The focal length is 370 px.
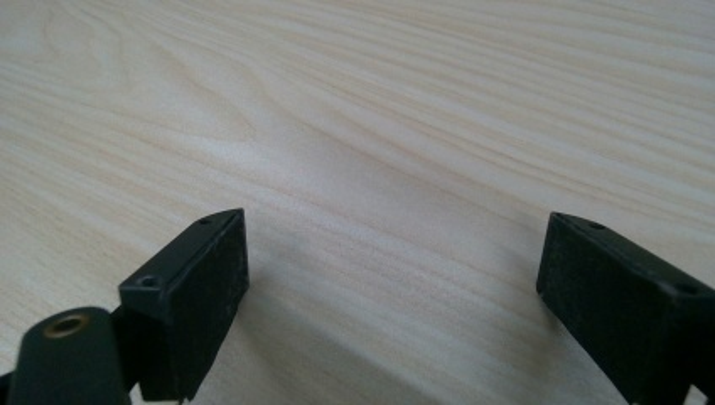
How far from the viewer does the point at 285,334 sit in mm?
97

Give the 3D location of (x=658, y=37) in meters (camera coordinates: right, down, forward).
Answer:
(0.126, -0.069, 0.152)

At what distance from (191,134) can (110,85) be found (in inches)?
1.68

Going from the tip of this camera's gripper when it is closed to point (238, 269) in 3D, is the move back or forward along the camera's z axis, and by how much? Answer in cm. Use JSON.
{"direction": "back", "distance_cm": 2.5}

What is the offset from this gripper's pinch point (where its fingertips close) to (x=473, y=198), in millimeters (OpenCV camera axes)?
(28, -10, 5)

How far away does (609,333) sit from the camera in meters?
0.070

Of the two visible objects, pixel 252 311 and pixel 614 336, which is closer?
pixel 614 336

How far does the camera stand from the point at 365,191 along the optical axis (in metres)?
0.118

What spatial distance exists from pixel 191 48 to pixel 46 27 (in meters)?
0.065

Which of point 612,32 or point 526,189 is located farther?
point 612,32

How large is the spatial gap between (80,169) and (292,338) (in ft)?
0.300

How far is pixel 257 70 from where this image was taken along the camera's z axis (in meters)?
0.143

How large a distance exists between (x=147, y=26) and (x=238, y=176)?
3.56 inches

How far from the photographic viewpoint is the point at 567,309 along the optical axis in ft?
0.263

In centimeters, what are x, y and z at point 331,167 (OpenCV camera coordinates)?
(-0.8, -1.2, 12.2)

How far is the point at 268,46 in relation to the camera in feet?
0.489

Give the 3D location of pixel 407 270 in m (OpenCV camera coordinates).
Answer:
(0.015, 0.019, 0.106)

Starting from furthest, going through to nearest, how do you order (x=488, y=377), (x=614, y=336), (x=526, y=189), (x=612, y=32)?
(x=612, y=32), (x=526, y=189), (x=488, y=377), (x=614, y=336)

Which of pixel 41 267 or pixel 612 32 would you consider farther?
pixel 612 32

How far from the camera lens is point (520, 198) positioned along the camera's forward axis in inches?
4.61

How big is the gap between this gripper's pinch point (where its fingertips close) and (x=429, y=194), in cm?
1.9

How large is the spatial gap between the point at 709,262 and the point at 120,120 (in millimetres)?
195

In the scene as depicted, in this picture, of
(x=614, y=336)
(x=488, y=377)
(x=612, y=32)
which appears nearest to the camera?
(x=614, y=336)

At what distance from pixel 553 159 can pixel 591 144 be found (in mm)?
16

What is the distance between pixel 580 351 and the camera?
96 mm

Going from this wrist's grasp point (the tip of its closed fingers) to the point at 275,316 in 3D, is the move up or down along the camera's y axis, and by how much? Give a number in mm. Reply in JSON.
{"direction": "down", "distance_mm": 22}

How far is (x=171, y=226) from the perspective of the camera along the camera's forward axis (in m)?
0.111
